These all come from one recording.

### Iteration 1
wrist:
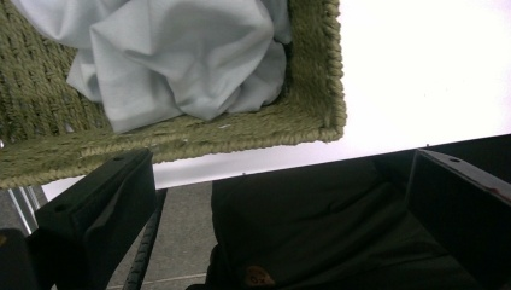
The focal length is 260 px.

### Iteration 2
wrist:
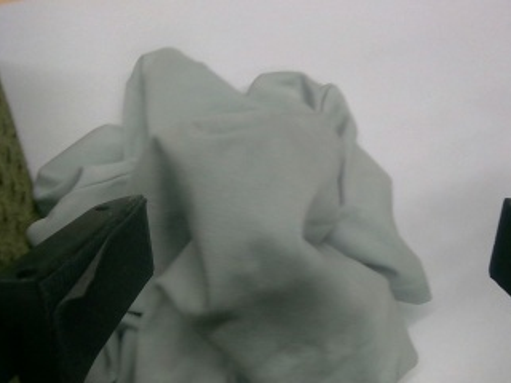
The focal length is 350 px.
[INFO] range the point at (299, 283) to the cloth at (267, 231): 0.9 in
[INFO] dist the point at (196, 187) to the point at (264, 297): 1.9 in
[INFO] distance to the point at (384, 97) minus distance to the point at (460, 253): 2.1 in
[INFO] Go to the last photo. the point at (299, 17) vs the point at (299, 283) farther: the point at (299, 17)
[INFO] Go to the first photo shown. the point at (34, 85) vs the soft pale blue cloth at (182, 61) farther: the point at (34, 85)
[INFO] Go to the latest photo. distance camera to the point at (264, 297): 5.2 in
